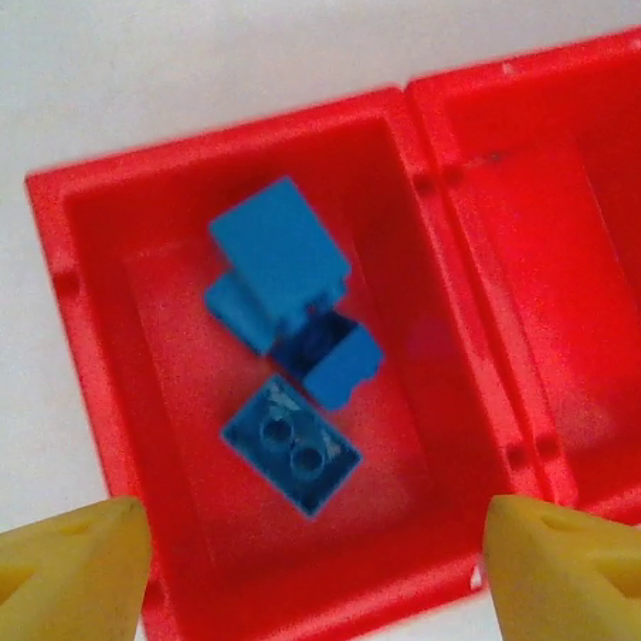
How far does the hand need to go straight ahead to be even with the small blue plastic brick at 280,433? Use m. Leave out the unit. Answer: 0.10
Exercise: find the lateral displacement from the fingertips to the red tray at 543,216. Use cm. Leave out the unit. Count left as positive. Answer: -11
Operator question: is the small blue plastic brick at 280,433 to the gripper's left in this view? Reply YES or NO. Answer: YES
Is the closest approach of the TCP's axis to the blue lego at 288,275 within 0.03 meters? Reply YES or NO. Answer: YES
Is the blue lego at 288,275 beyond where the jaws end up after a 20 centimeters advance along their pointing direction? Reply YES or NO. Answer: NO
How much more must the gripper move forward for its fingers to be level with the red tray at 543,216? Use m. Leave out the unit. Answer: 0.19
